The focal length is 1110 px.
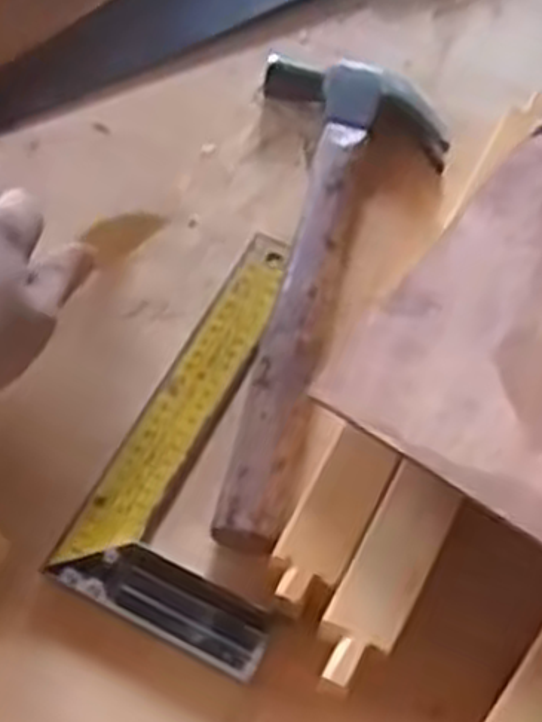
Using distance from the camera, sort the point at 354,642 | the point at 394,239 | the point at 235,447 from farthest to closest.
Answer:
1. the point at 394,239
2. the point at 235,447
3. the point at 354,642

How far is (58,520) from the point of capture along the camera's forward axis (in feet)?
2.024

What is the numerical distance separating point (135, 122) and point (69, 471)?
237 millimetres

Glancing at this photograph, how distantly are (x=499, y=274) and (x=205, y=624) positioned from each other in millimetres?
246

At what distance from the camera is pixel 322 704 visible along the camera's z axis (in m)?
0.563

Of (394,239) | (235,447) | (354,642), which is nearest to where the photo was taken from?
(354,642)

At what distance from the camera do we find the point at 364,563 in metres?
0.557

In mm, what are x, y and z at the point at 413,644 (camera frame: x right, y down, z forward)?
(73, 145, 567)

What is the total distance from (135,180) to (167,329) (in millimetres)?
100

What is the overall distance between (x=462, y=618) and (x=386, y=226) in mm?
255

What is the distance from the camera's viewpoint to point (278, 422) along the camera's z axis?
61.3 cm

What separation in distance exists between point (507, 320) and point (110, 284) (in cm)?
23.7

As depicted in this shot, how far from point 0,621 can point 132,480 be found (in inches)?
4.08

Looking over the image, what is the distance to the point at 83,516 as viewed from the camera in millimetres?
604

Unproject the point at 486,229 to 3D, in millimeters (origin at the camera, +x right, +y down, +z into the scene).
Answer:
(120, -73, 625)

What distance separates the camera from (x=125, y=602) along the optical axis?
58.4cm

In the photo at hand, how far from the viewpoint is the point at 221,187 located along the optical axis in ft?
2.321

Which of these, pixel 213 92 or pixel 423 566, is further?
pixel 213 92

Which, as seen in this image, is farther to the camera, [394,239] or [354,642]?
[394,239]

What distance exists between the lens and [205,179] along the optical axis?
2.328ft

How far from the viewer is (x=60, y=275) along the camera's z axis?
0.535 meters

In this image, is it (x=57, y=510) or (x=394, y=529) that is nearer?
(x=394, y=529)

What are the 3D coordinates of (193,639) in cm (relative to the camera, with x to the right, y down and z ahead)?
(-4.1, 14.6, 57.7)
